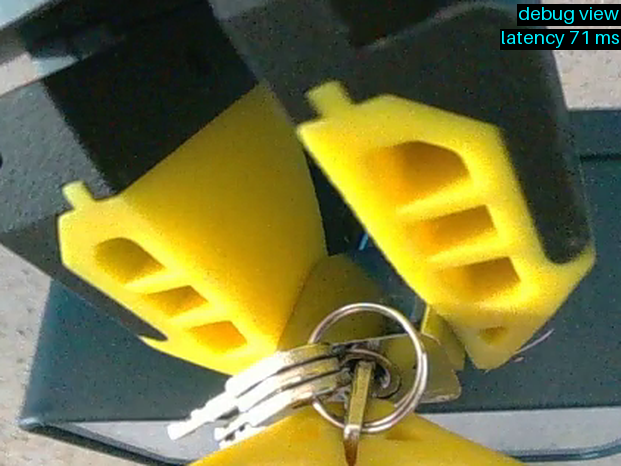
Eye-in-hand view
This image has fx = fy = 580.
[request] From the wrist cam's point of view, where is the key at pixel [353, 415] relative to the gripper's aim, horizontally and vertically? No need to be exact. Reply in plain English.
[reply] You point straight at the key at pixel [353, 415] after moving 0mm left and 12mm up.
